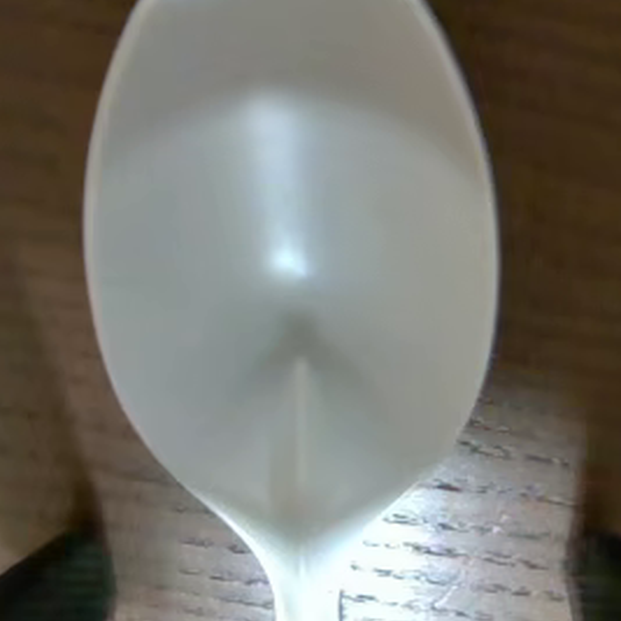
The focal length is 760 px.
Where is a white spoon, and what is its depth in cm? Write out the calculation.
Position in the image: (291, 208)
Endpoints: (97, 323), (494, 298)
Apparent span = √((494 - 97)² + (323 - 298)²) = 398 px
True span ≈ 3.9 cm
Depth = focal length · true span / apparent span = 760 · 3.9 / 398 = 7.4 cm
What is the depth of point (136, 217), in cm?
6.9
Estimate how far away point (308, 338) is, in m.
0.076
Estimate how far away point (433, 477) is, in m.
0.092
